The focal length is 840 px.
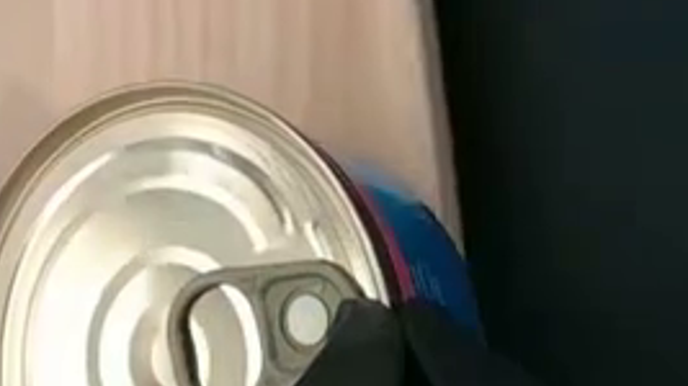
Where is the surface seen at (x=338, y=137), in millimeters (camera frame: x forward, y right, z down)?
(167, -1, -11)

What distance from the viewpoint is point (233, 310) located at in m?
0.120

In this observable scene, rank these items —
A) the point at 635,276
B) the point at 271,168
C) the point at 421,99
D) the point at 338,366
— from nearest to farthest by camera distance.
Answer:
the point at 338,366, the point at 271,168, the point at 421,99, the point at 635,276

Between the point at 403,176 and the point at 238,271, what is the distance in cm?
5.0

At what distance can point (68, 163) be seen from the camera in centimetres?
13.6

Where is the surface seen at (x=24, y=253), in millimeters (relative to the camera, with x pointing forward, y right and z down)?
(139, -54, 10)

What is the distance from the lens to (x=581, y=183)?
7.46 inches

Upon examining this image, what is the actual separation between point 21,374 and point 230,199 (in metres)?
0.048

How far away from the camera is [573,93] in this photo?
19.3 cm

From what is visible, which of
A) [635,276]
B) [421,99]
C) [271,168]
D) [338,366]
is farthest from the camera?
[635,276]

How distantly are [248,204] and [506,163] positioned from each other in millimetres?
91

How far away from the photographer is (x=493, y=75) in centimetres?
20.2

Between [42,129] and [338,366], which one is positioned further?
[42,129]

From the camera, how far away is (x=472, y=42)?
0.206 metres

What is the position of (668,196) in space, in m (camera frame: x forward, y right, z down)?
(0.181, 0.070, 0.001)

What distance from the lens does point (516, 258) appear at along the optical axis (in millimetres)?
193

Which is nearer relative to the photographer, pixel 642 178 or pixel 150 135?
pixel 150 135

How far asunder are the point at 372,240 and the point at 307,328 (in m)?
0.015

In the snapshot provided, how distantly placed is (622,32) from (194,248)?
0.381 ft

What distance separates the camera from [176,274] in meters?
0.128

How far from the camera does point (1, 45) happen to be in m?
0.211

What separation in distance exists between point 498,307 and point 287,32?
0.078 metres

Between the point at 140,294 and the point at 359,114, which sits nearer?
the point at 140,294
